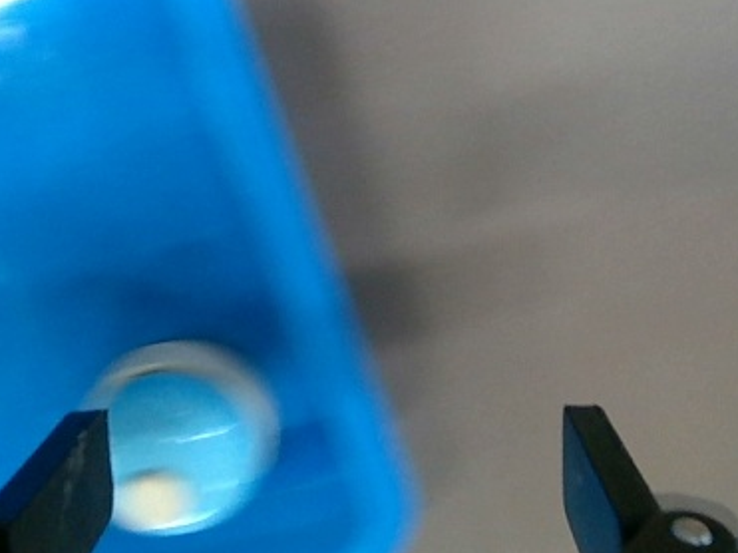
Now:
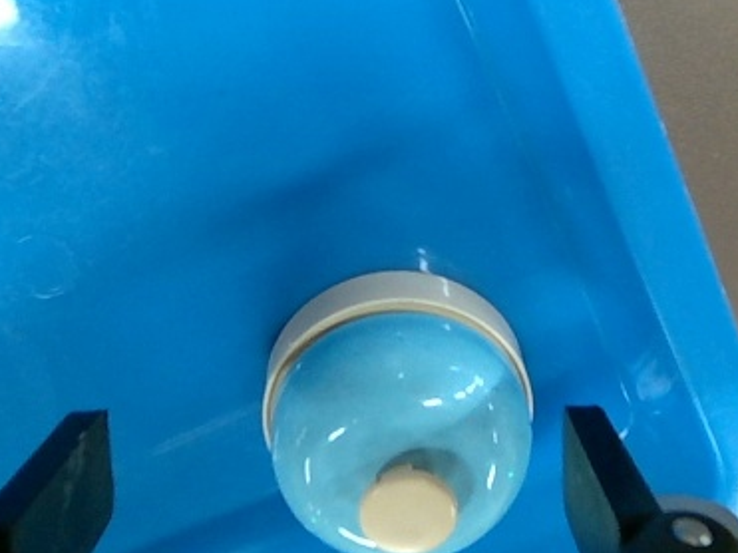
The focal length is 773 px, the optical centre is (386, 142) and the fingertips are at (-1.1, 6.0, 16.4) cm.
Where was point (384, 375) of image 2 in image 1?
[161, 413]
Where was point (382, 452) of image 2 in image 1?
[150, 462]
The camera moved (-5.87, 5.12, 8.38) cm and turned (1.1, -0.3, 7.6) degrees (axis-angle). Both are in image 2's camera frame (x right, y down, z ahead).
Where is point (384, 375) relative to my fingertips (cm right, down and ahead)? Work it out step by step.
Same point in image 1: (161, 413)
Lens distortion: small
Without the rotation = (161, 413) rotated by (-1.1, 0.3, -7.6) degrees = (203, 457)
Shift in x = 203 - 384 = -181 px
Pixels from centre = 203 - 386 = -183 px
Depth = (focal length × move right - pixels from centre × move ahead) / shift = (773 × (-5.87) - (-183) × 8.38) / (-181) = (-4537.51 - (-1533.54)) / (-181) = -3003.97 / (-181) = 16.6 cm
Right of the camera = (x - centre x) × depth / focal length = (384 - 386) × 16.6 / 773 = 0.0 cm
Down from the camera = (y - centre y) × depth / focal length = (375 - 142) × 16.6 / 773 = 5.0 cm
Offset = (right, down, depth) - fingertips = (0.0, 5.0, 16.6) - (-1.1, 6.0, 16.4) = (1.1, -1.0, 0.2) cm
Would closing now pinch that exact spot? yes
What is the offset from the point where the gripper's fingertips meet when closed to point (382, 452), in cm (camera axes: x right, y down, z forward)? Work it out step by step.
Same point in image 1: (150, 462)
Lens distortion: small
Without the rotation = (150, 462) rotated by (-1.1, 0.3, -7.6) degrees = (198, 507)
Shift in x = 198 - 382 = -184 px
Pixels from centre = 198 - 386 = -188 px
Depth = (focal length × move right - pixels from centre × move ahead) / shift = (773 × (-5.87) - (-188) × 8.38) / (-184) = (-4537.51 - (-1575.44)) / (-184) = -2962.07 / (-184) = 16.1 cm
Right of the camera = (x - centre x) × depth / focal length = (382 - 386) × 16.1 / 773 = -0.1 cm
Down from the camera = (y - centre y) × depth / focal length = (452 - 142) × 16.1 / 773 = 6.5 cm
Offset = (right, down, depth) - fingertips = (-0.1, 6.5, 16.1) - (-1.1, 6.0, 16.4) = (1.0, 0.5, -0.3) cm
Would closing now pinch that exact spot? yes
